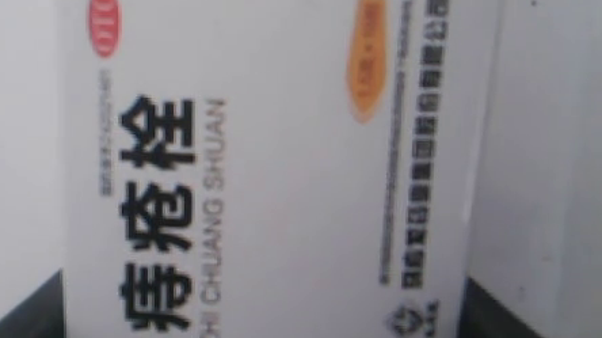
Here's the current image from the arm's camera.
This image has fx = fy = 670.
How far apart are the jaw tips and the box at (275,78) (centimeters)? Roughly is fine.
6cm

